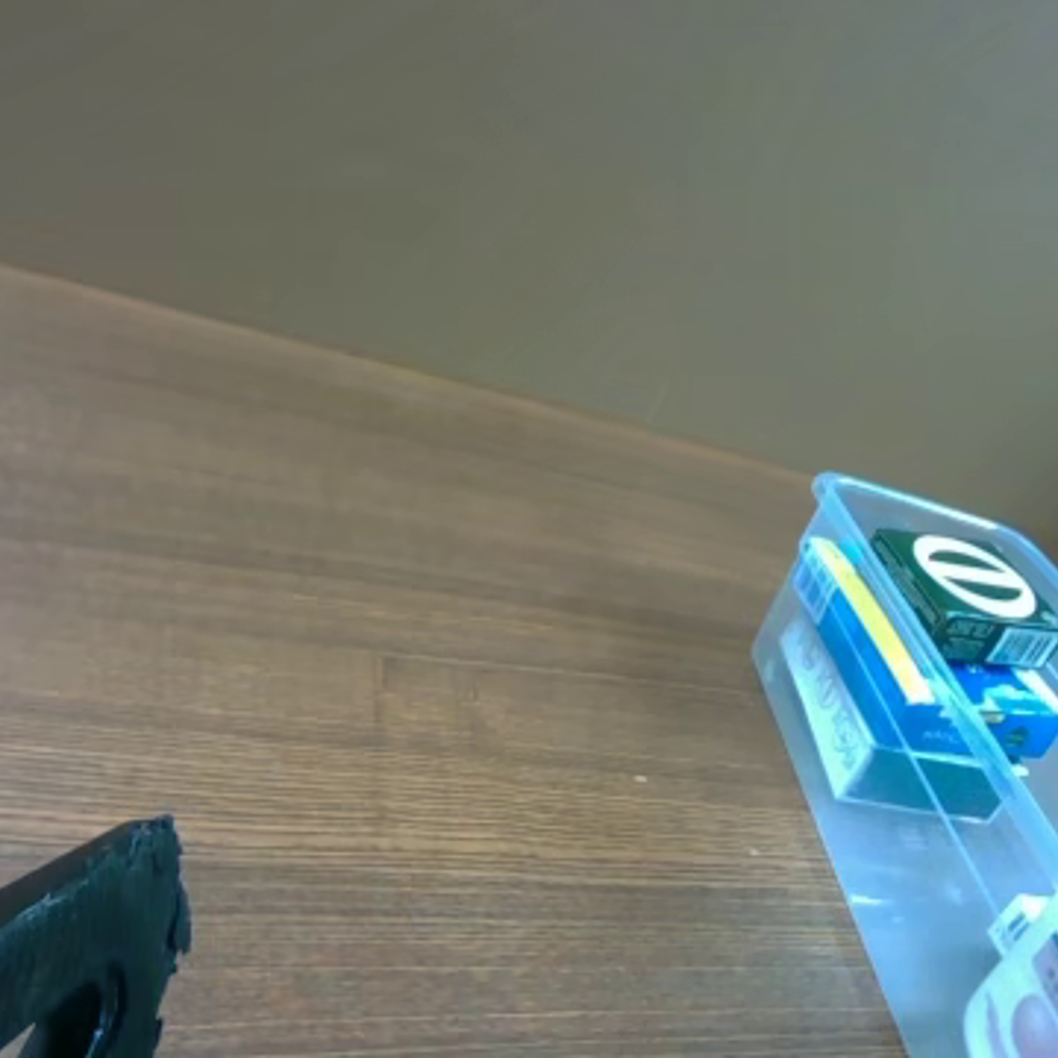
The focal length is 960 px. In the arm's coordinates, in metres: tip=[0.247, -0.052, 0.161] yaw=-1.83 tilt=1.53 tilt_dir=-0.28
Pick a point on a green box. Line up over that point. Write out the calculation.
Green box: at (988, 621)
Spot straight below the gripper: below the image
Error right in the image ≈ 0.179 m
Error up in the image ≈ 0.250 m
Image right, in the arm's axes = (cos(yaw), sin(yaw)) = (cos(-1.83), sin(-1.83)) = (-0.256, -0.967)
Image up, in the arm's axes = (-sin(yaw), cos(yaw)) = (0.967, -0.256)
Move = error right × image right + error up × image up = 0.179 × (-0.256, -0.967) + 0.250 × (0.967, -0.256) = (0.196, -0.237) m
Goal = tip + move = (0.247, -0.052) + (0.196, -0.237) = (0.443, -0.289) m
Length of the move = √(0.196² + (-0.237)²) = 0.308 m
Lined up already (within 0.02 m)? 0.308 ≥ 0.02, so no
